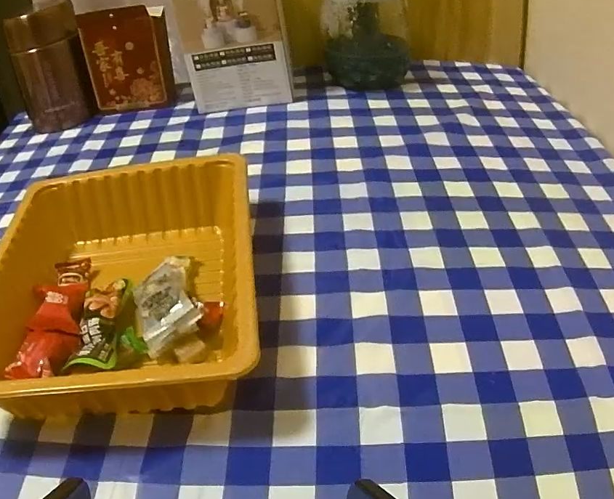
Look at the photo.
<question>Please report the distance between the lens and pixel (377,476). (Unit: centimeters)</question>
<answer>29.9</answer>
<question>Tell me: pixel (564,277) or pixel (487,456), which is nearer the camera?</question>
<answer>pixel (487,456)</answer>
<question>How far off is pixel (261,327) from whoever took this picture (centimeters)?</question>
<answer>40.4</answer>
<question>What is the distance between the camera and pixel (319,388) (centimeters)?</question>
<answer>35.4</answer>
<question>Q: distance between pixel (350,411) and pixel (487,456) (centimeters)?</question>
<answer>9.3</answer>
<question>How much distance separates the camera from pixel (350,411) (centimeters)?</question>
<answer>33.8</answer>
